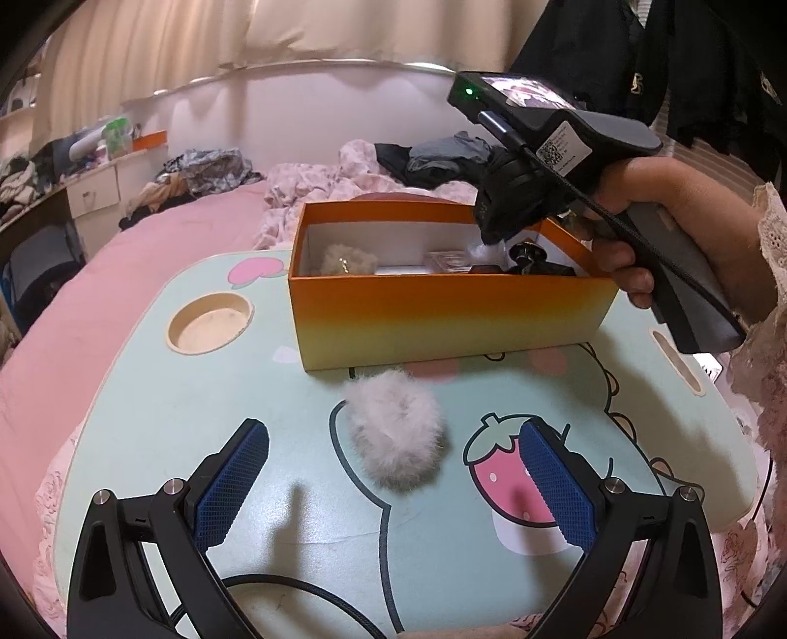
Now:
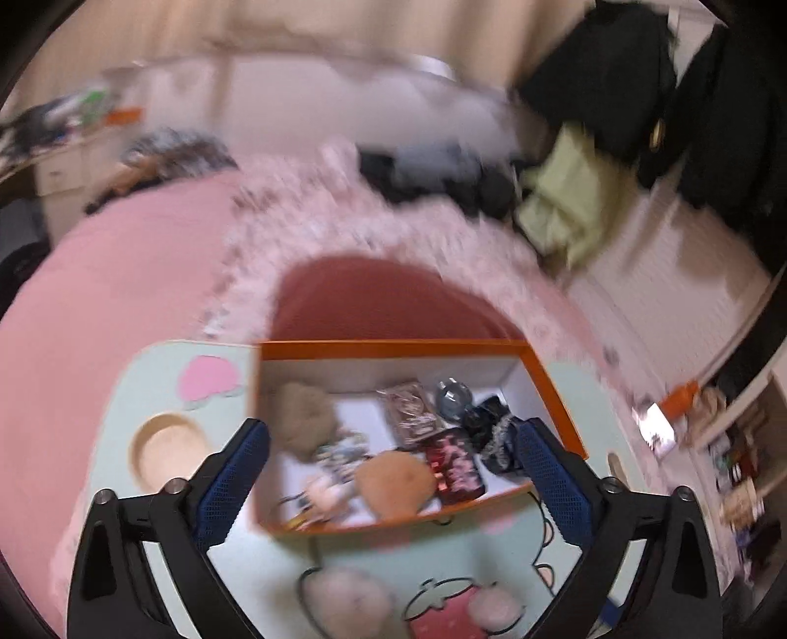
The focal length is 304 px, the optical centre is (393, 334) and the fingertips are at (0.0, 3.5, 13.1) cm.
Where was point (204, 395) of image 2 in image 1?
[250, 279]
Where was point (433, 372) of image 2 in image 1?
[475, 241]
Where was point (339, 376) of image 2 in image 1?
[381, 246]
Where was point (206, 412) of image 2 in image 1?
[252, 289]
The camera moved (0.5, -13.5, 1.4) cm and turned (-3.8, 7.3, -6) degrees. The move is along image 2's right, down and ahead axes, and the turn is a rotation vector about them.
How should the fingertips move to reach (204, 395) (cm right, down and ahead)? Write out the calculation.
In image 1: (250, 279)
Lens distortion: too large to triangulate
Estimated depth ≈ 22.1 cm
Right of the camera ≈ -16.3 cm
Down from the camera ≈ 5.3 cm
From the fingertips = (right, down, depth) - fingertips = (-16.3, 5.3, 22.1) - (0.0, 3.5, 13.1) = (-16.3, 1.8, 9.0) cm
Between the fingers? no
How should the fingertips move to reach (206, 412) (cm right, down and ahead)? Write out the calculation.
In image 1: (252, 289)
Lens distortion: too large to triangulate
Estimated depth ≈ 21.1 cm
Right of the camera ≈ -15.5 cm
Down from the camera ≈ 6.5 cm
From the fingertips = (right, down, depth) - fingertips = (-15.5, 6.5, 21.1) - (0.0, 3.5, 13.1) = (-15.5, 3.0, 8.0) cm
Between the fingers? no
